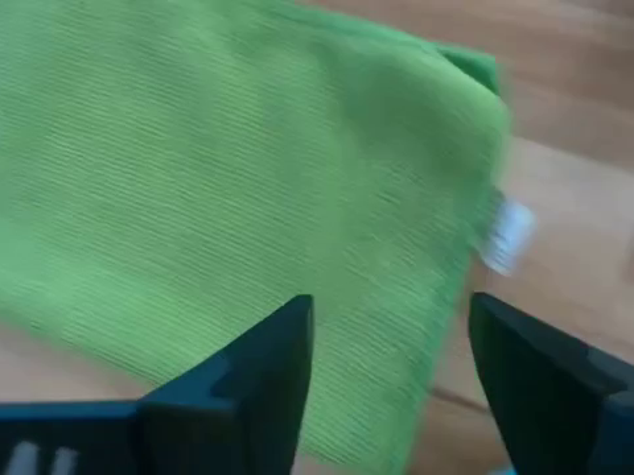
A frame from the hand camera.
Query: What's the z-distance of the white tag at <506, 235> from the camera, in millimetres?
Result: Roughly 137 millimetres
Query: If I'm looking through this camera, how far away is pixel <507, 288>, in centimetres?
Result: Roughly 14 centimetres
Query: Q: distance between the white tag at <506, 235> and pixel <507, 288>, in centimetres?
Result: Roughly 2 centimetres
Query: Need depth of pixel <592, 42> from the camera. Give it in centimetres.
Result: Roughly 13 centimetres
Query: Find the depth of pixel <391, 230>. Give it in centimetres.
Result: Roughly 15 centimetres
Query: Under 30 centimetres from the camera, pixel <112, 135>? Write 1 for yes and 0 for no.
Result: 1
